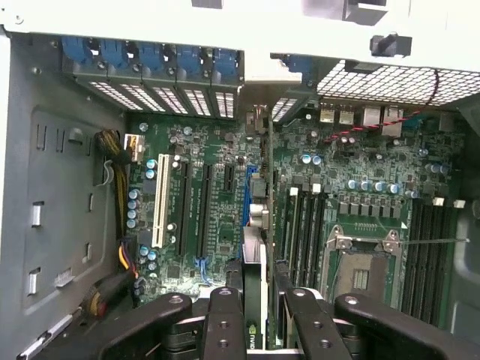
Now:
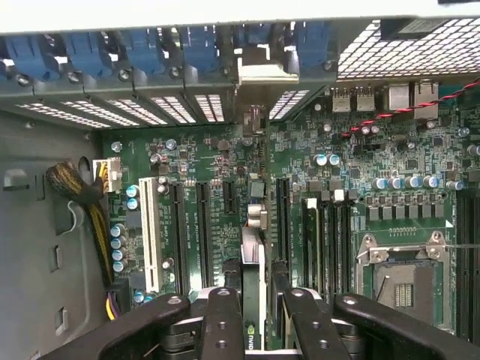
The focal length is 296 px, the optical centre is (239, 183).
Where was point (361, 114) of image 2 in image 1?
[343, 126]
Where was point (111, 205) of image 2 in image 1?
[132, 173]
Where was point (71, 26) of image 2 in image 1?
[154, 39]
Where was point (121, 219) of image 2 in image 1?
[138, 186]
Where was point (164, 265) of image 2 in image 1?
[169, 227]
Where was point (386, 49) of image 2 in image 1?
[357, 78]
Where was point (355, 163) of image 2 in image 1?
[333, 166]
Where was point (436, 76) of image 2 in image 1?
[401, 104]
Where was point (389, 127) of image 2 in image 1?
[364, 141]
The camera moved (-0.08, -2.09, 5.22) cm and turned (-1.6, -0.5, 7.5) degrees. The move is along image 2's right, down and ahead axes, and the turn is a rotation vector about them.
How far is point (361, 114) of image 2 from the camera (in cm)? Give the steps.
Match in image 1: (343, 126)
Lens distortion: small
With the camera's turn undone = (343, 126) rotated by (1.6, 0.5, -7.5) degrees = (338, 104)
Parallax in x = 338 - 361 = -23 px
Pixels from centre = 338 - 239 = 99 px
Depth = (focal length * move right - pixels from centre * move ahead) / parallax = (296 * (-0.08) - 99 * 5.22) / (-23) = (-23.68 - 516.78) / (-23) = -540.46 / (-23) = 23.5 cm
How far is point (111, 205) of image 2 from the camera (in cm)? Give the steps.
Match in image 1: (132, 173)
Lens distortion: small
With the camera's turn undone = (132, 173) rotated by (1.6, 0.5, -7.5) degrees = (134, 179)
Parallax in y = 179 - 205 = -26 px
Pixels from centre = 179 - 183 = -4 px
Depth = (focal length * move down - pixels from centre * move ahead) / parallax = (296 * (-2.09) - (-4) * 5.22) / (-26) = (-618.64 - (-20.88)) / (-26) = -597.76 / (-26) = 23.0 cm
